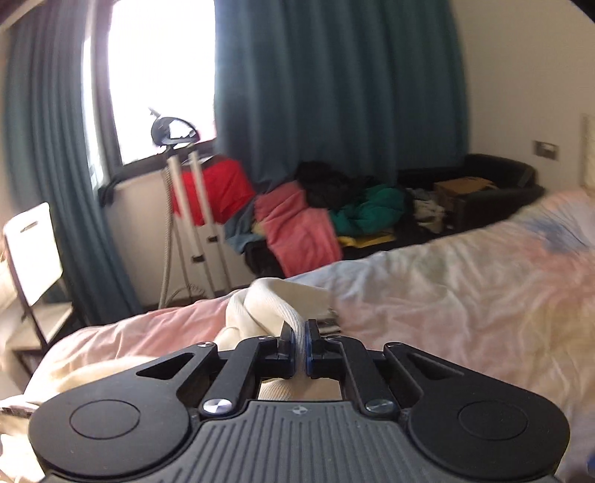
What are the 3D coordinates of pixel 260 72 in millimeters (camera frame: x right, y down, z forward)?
(-207, -985, 1207)

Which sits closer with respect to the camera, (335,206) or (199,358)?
(199,358)

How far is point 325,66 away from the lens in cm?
125.1

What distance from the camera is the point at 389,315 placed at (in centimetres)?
42.2

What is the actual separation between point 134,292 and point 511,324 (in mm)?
1883

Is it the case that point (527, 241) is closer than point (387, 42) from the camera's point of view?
Yes

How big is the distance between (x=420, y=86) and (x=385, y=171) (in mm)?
643

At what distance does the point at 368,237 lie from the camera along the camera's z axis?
3.657ft

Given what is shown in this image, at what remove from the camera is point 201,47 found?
1.199 metres

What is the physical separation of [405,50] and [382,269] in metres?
1.642

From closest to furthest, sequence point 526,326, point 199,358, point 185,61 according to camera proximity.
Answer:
point 199,358, point 526,326, point 185,61

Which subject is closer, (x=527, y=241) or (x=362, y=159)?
(x=527, y=241)

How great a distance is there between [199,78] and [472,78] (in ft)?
6.067

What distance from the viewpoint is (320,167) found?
54.35 inches

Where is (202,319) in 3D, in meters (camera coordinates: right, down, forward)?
(-0.167, 0.102, 0.449)

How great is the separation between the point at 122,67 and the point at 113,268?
1290 millimetres

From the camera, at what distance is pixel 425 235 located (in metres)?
1.120

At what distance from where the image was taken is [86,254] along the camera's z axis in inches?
51.02

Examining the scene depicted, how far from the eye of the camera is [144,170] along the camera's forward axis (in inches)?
54.54

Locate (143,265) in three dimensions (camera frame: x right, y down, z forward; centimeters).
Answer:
(-98.1, 3.8, 154.7)

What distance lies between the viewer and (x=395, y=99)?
1398 millimetres

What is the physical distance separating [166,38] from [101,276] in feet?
5.031

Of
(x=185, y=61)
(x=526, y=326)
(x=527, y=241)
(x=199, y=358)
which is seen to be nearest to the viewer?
(x=199, y=358)
